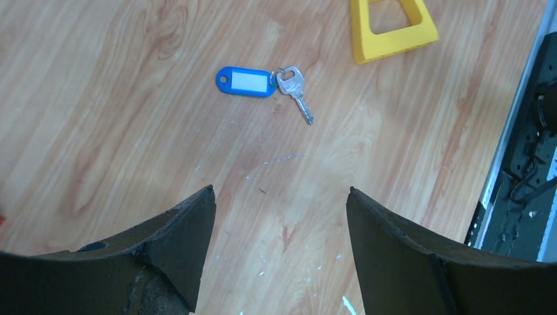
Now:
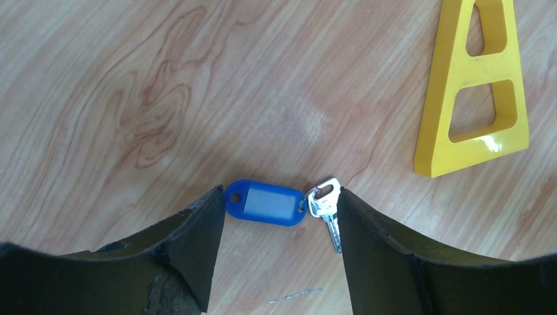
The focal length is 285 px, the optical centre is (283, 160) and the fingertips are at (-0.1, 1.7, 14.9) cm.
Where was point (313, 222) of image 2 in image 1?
[285, 100]
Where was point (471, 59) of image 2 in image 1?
out of view
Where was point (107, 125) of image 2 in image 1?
[138, 32]
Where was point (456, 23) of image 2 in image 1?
out of view
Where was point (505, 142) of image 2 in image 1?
[419, 33]
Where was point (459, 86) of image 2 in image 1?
out of view
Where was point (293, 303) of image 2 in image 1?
[283, 165]
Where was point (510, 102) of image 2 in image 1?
[415, 8]
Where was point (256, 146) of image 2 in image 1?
[235, 45]
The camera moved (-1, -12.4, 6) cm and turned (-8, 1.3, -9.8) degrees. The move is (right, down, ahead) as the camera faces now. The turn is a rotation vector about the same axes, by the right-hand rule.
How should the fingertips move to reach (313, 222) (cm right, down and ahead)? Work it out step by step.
Same point in image 1: (285, 100)
Lens distortion: small
Without the rotation = (285, 100) rotated by (8, -1.3, 9.8) degrees = (293, 58)
Shift in y = 58 - 222 = -164 px
Pixels from centre = 58 - 160 = -102 px
Depth = (focal length · move down - pixels from centre · move ahead) / shift = (285 · (-12.4) - (-102) · 6) / (-164) = (-3534 - (-612)) / (-164) = -2922 / (-164) = 17.8 cm
Right of the camera = (x - centre x) · depth / focal length = (313 - 283) · 17.8 / 285 = 1.9 cm
Down from the camera = (y - centre y) · depth / focal length = (222 - 160) · 17.8 / 285 = 3.9 cm
Offset = (right, down, depth) - fingertips = (1.9, 3.9, 17.8) - (-0.1, 1.7, 14.9) = (2.0, 2.2, 2.9) cm
Would the fingertips close on that exact spot? no
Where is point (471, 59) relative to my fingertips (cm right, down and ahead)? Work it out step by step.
Same point in image 1: out of view, so can't triangulate
Depth ≈ 17.6 cm
Right of the camera ≈ 11.8 cm
Down from the camera ≈ -6.3 cm
Offset = (right, down, depth) - fingertips = (11.8, -6.3, 17.6) - (-0.1, 1.7, 14.9) = (11.9, -8.0, 2.7) cm
Would the fingertips close on that exact spot? no
